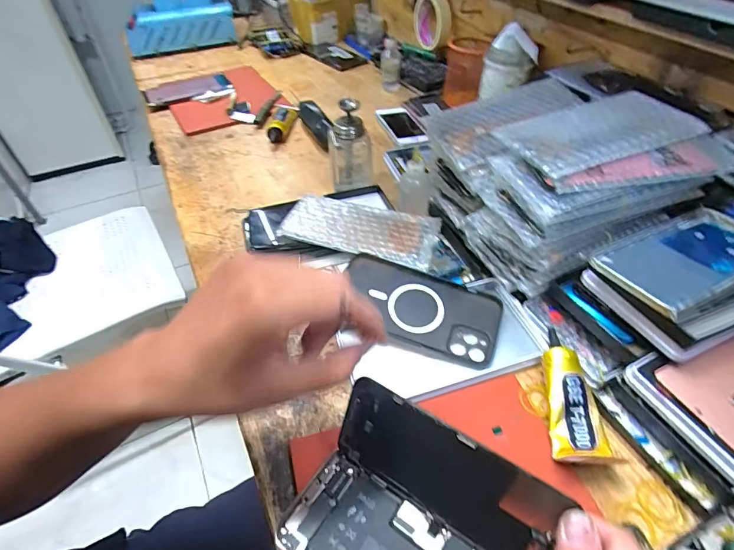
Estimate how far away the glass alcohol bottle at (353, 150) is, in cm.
54.6
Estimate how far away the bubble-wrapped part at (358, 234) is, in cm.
48.9
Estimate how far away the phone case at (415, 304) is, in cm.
41.4
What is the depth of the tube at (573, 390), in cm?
34.0
